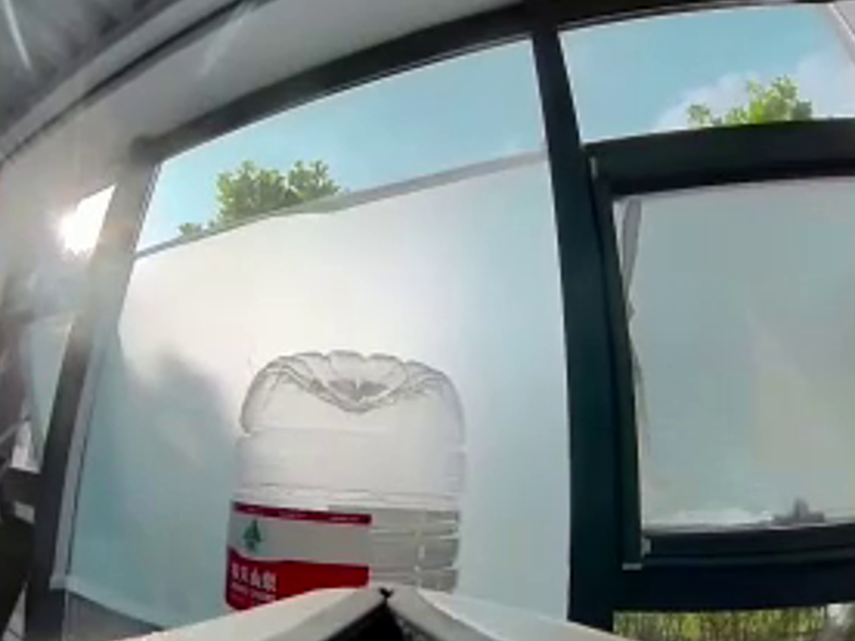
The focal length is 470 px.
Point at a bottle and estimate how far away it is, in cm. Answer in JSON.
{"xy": [339, 481], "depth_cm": 38.3}
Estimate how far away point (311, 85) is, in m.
1.467
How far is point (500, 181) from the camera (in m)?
1.079
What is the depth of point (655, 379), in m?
0.795
